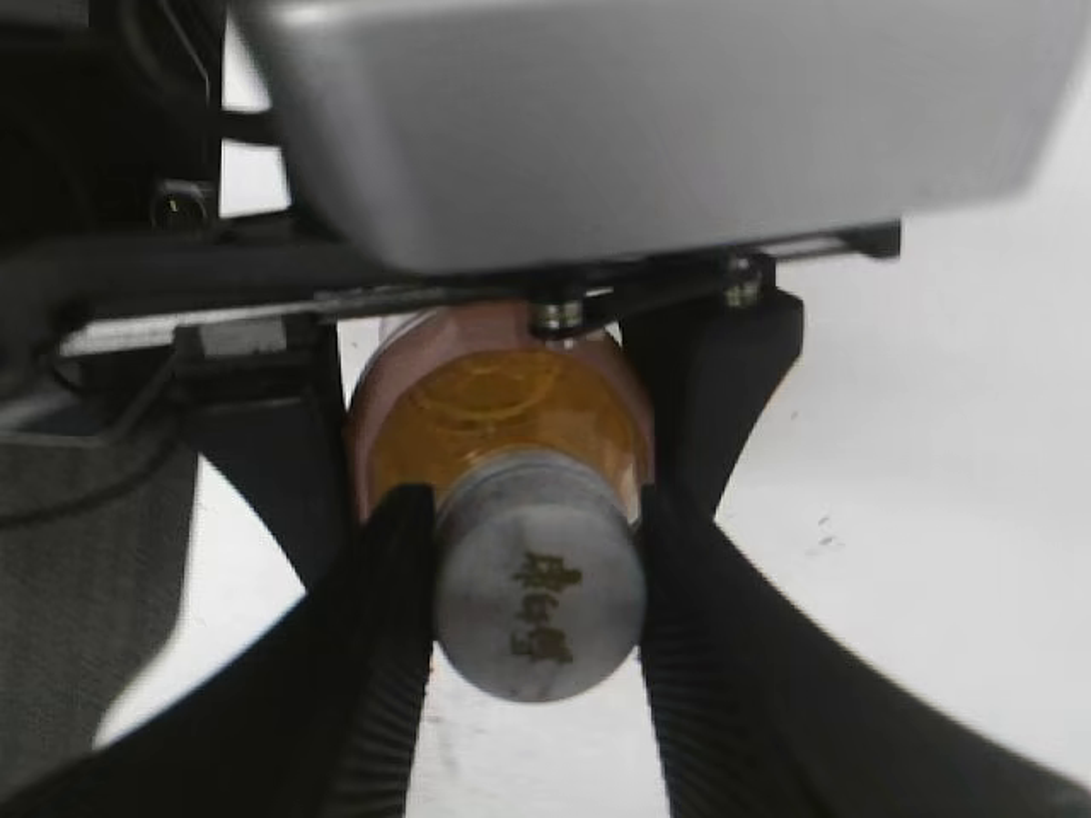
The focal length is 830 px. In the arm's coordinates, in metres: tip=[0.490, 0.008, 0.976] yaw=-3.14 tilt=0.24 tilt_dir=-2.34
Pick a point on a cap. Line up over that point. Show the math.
Cap: pixel (541, 588)
Spot straight below the gripper: (541, 553)
Offset right in the image: about -0.004 m
Offset up in the image: about 0.004 m
Image right, in the arm's axes = (cos(yaw), sin(yaw)) = (cos(-3.14), sin(-3.14)) = (-1.000, -0.002)
Image up, in the arm's axes = (-sin(yaw), cos(yaw)) = (0.002, -1.000)
Move = offset right * image right + offset up * image up = -0.004 * (-1.000, -0.002) + 0.004 * (0.002, -1.000) = (0.004, -0.004) m
New position = tip + move = (0.490, 0.008) + (0.004, -0.004) = (0.494, 0.004) m
Distance to move = sqrt(0.004^2 + (-0.004)^2) = 0.006 m
Already lined up (within 0.02 m)? 0.006 < 0.02, so yes
